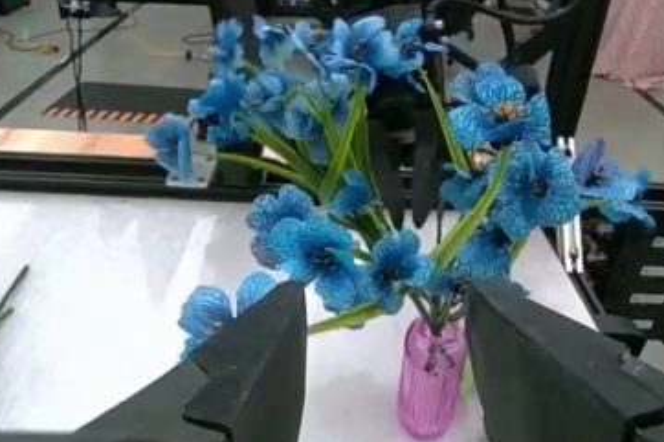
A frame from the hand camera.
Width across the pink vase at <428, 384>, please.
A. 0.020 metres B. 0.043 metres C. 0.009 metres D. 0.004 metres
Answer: B.
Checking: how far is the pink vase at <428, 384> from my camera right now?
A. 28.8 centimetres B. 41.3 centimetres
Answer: B.
